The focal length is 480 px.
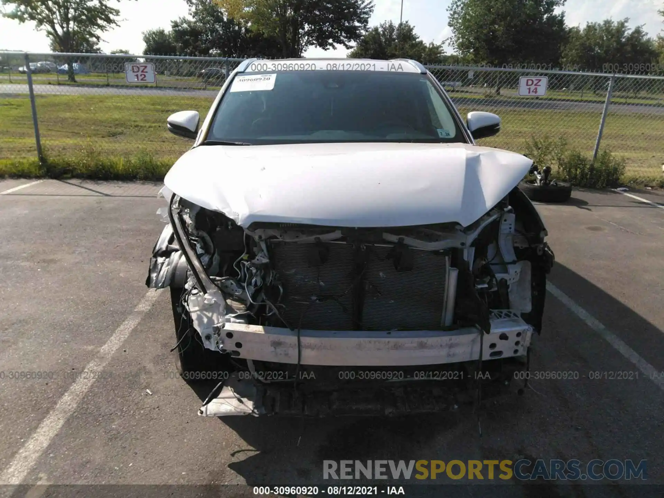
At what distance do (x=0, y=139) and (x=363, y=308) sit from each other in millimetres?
12310

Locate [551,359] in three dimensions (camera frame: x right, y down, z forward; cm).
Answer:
(155, 78, 342)

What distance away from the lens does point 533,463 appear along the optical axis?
2.53m

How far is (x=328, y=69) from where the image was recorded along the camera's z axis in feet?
13.4

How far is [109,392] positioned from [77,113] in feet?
52.6

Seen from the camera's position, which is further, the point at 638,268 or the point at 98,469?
the point at 638,268

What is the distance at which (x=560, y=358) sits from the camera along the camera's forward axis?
3.45m

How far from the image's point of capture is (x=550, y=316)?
13.2 ft

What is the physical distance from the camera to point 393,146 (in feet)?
10.3

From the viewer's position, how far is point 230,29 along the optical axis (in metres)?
39.8

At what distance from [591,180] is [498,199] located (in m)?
7.26

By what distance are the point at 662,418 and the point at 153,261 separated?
3153 mm

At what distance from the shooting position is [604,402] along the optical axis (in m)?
2.99

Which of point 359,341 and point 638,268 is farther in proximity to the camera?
point 638,268

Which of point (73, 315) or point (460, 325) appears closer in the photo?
point (460, 325)

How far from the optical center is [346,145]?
3137 millimetres

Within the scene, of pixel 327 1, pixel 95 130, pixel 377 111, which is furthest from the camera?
pixel 327 1

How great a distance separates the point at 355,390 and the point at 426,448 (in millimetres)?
584

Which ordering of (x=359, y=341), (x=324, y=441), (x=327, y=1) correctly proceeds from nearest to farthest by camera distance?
(x=359, y=341)
(x=324, y=441)
(x=327, y=1)

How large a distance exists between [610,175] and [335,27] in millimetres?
27963

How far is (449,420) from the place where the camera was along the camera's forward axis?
112 inches

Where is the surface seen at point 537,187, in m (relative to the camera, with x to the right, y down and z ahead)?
(3.17, -0.94, 7.46)

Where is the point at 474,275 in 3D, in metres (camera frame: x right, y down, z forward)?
(0.74, 0.14, 2.51)
